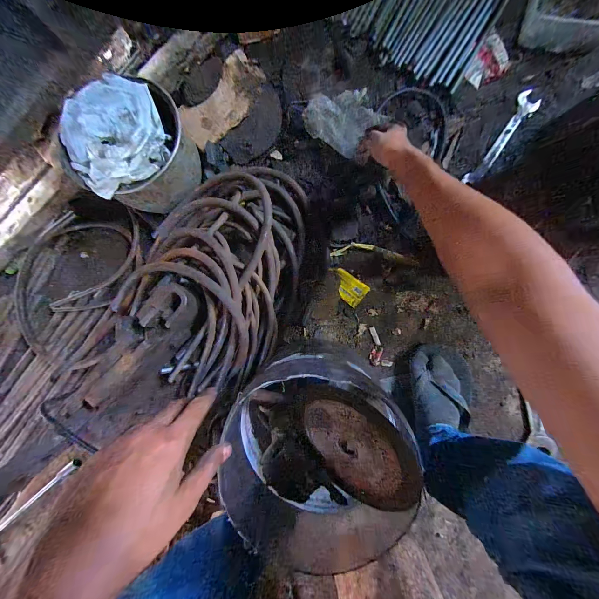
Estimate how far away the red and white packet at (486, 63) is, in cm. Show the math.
Endpoints: (501, 39), (474, 87)
Real size ≈ 11.9 cm
Size in pixels = sqrt((501 - 474)^2 + (87 - 39)^2) = 55 px
Focal length ≈ 260 px
Depth = focal length * real size / size in pixels = 260 * 11.9 / 55 = 56.3 cm
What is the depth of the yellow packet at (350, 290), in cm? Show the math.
Endpoints: (331, 270), (365, 296)
Real size ≈ 9.6 cm
Size in pixels = sqrt((365 - 331)^2 + (296 - 270)^2) = 43 px
Depth = focal length * real size / size in pixels = 260 * 9.6 / 43 = 58.0 cm
